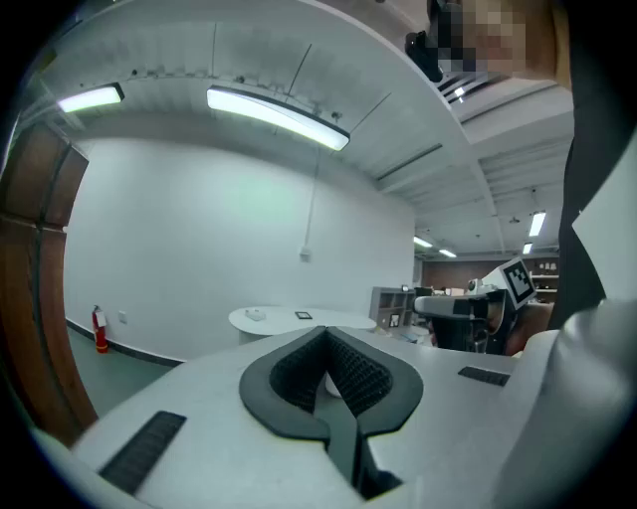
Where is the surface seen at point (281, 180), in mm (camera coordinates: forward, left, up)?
(1365, 387, 731)

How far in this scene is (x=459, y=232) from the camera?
2.947 m

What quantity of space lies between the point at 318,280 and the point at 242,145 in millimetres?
1577

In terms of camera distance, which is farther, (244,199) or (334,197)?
(334,197)

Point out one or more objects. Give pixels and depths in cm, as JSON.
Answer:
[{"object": "table", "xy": [290, 320], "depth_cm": 103.7}]

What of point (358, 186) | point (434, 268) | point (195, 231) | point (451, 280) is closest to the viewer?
point (195, 231)

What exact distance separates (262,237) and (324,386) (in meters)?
1.506

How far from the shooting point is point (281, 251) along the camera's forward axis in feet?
4.461

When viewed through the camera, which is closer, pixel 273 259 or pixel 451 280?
pixel 273 259

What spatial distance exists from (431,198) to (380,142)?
1.427 metres

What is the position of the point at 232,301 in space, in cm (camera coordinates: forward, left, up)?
(115.9, 76.0, -40.9)

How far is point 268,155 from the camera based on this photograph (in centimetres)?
130.7

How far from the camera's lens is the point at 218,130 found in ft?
3.537

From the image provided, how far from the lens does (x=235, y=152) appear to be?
3.835 feet

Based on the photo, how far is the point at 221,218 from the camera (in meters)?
1.138

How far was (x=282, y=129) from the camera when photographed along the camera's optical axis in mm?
1293

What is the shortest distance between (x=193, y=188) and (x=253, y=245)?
754 mm

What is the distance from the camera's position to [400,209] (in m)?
2.125
